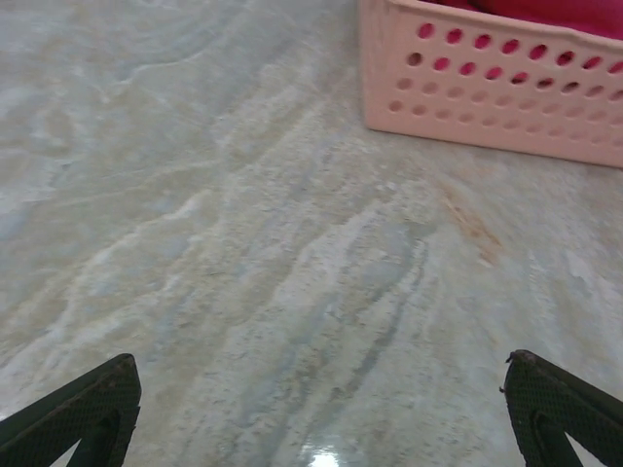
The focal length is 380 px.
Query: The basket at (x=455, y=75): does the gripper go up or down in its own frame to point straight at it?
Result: Up
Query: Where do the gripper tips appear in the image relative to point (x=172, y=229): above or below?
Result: Below
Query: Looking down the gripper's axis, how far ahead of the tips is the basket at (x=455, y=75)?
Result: Approx. 15.6 centimetres
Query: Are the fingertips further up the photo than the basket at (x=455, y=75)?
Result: No
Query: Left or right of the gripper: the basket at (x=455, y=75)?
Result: Right
